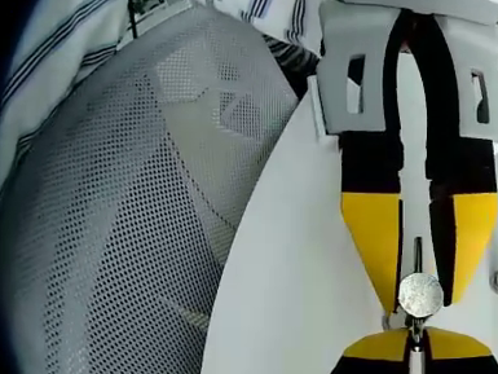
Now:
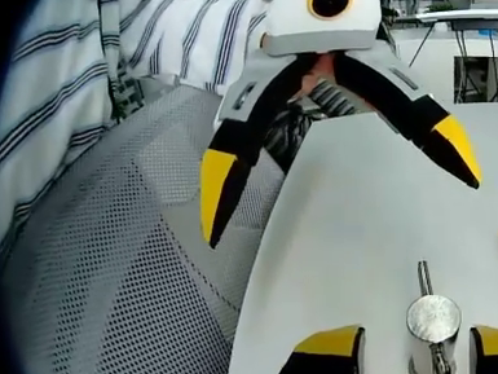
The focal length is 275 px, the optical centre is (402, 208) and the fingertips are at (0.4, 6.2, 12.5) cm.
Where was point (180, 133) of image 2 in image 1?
[200, 45]
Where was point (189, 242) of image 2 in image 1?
[192, 157]
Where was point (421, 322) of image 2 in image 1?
[408, 296]
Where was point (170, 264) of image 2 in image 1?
[171, 184]
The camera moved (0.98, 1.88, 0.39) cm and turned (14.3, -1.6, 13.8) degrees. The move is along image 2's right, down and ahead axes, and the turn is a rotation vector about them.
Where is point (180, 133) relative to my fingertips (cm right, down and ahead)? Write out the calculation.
In image 1: (200, 45)
Lens distortion: too large to triangulate
Depth ≈ 18.8 cm
Right of the camera ≈ -20.8 cm
Down from the camera ≈ -7.0 cm
Offset = (right, down, depth) - fingertips = (-20.8, -7.0, 18.8) - (0.4, 6.2, 12.5) = (-21.2, -13.2, 6.3) cm
Between the fingers? no
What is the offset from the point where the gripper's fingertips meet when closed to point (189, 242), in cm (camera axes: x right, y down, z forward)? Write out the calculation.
In image 1: (192, 157)
Lens distortion: too large to triangulate
Depth ≈ 17.5 cm
Right of the camera ≈ -17.5 cm
Down from the camera ≈ 2.8 cm
Offset = (right, down, depth) - fingertips = (-17.5, 2.8, 17.5) - (0.4, 6.2, 12.5) = (-17.9, -3.4, 5.0) cm
Between the fingers? no
